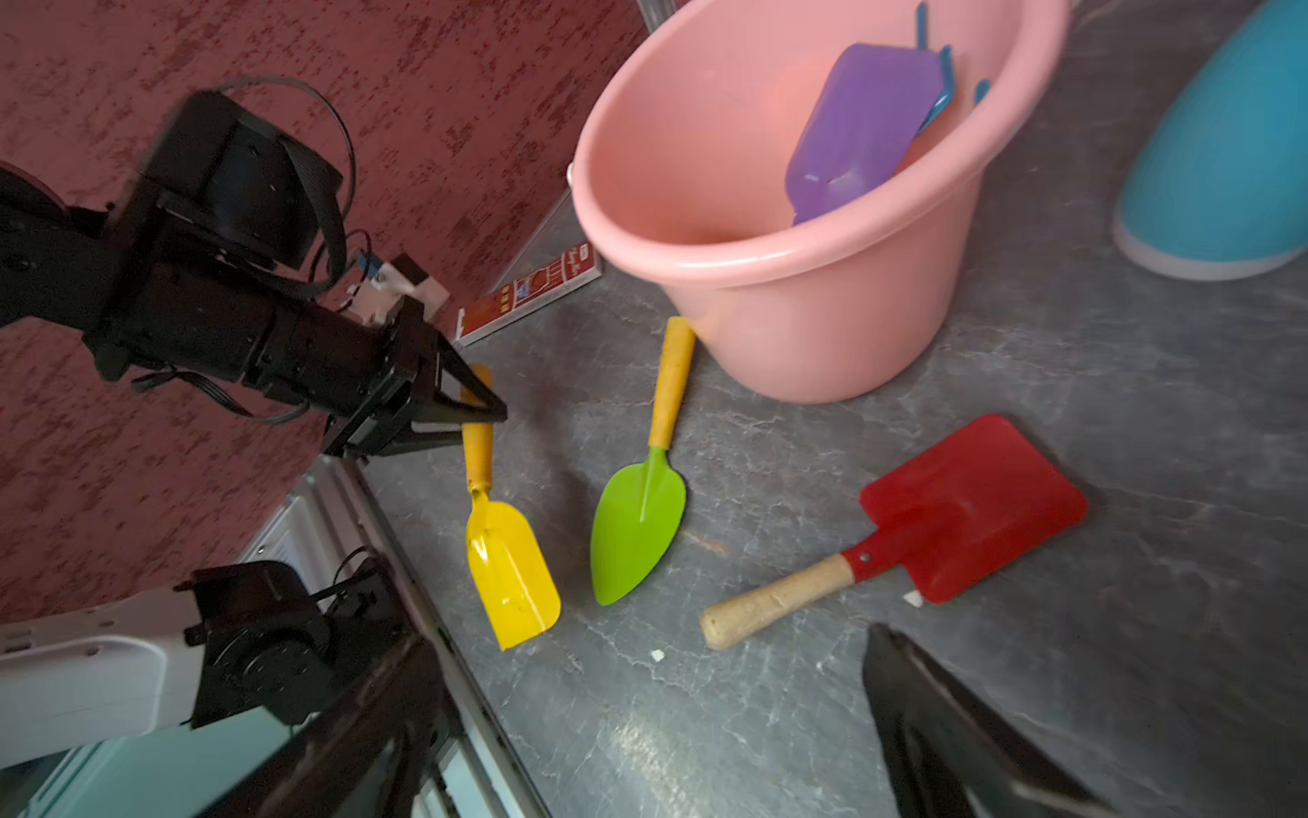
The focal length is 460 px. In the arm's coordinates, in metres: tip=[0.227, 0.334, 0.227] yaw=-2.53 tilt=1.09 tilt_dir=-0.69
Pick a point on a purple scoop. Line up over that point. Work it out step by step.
Purple scoop: pixel (883, 89)
Going straight down, the gripper lands at: (820, 692)
Gap right in the picture ~ 0.105 m
Gap up in the picture ~ 0.260 m
Picture right, in the arm's axes = (cos(yaw), sin(yaw)) = (cos(-2.53), sin(-2.53)) = (-0.819, -0.574)
Picture up, in the arm's axes = (-sin(yaw), cos(yaw)) = (0.574, -0.819)
Move = gap right * picture right + gap up * picture up = 0.105 * (-0.819, -0.574) + 0.260 * (0.574, -0.819) = (0.063, -0.273) m
Target = tip + move = (0.227, 0.334) + (0.063, -0.273) = (0.290, 0.061) m
Distance to move = sqrt(0.063**2 + (-0.273)**2) = 0.280 m
Lined up before moving (within 0.02 m)? 0.280 >= 0.02, so no
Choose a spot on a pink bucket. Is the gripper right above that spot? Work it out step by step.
Pink bucket: pixel (815, 305)
Going straight down, the gripper lands at: (820, 692)
Gap right in the picture ~ 0.046 m
Gap up in the picture ~ 0.141 m
Picture right, in the arm's axes = (cos(yaw), sin(yaw)) = (cos(-2.53), sin(-2.53)) = (-0.819, -0.574)
Picture up, in the arm's axes = (-sin(yaw), cos(yaw)) = (0.574, -0.819)
Move = gap right * picture right + gap up * picture up = 0.046 * (-0.819, -0.574) + 0.141 * (0.574, -0.819) = (0.043, -0.142) m
Target = tip + move = (0.227, 0.334) + (0.043, -0.142) = (0.270, 0.192) m
Distance to move = sqrt(0.043**2 + (-0.142)**2) = 0.148 m
Lined up (within 0.02 m)? 0.148 >= 0.02, so no
